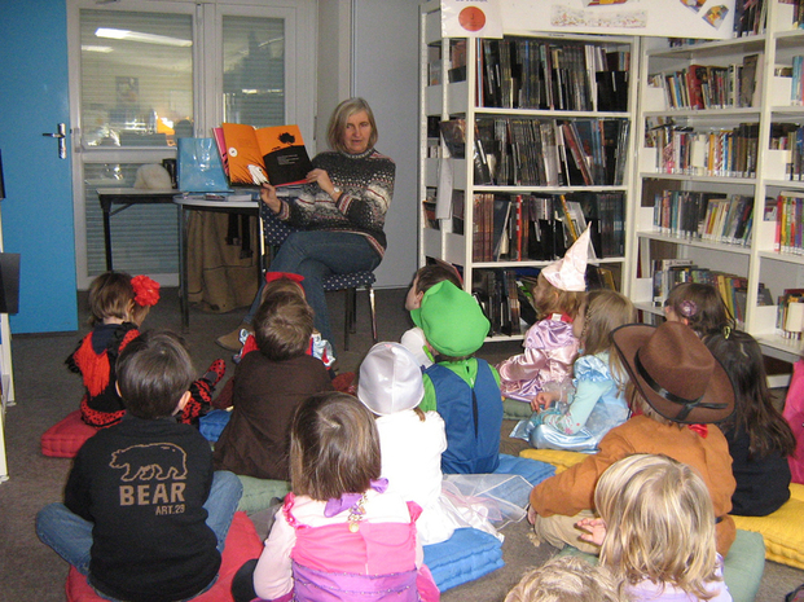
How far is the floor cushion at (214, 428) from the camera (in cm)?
285.5
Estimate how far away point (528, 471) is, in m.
2.562
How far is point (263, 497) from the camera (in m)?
2.369
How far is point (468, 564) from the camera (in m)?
2.033
